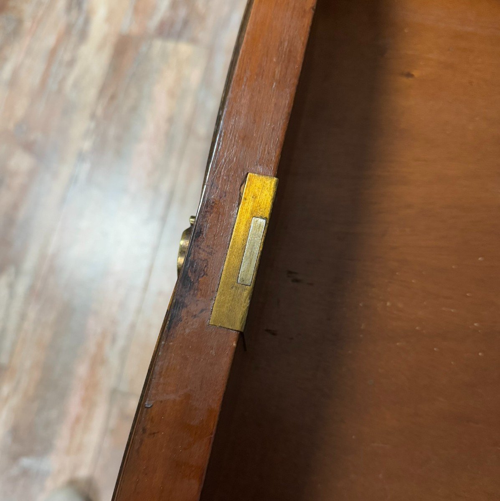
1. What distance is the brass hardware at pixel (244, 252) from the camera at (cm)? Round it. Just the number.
26
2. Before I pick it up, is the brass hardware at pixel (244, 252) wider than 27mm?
No
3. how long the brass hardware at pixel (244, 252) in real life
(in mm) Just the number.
62
